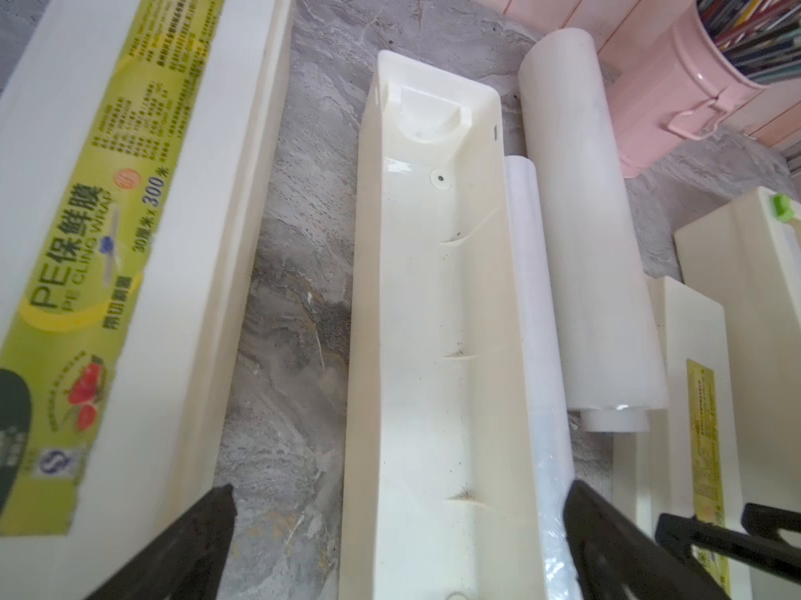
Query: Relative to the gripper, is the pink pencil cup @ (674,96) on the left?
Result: no
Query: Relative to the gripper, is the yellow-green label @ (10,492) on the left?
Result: yes
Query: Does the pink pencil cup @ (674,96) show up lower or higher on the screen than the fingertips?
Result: higher
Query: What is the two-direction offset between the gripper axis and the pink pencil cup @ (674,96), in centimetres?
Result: right: 23.3 centimetres and up: 10.8 centimetres
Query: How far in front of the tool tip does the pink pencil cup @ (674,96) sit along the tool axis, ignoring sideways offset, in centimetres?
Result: 26.4 centimetres
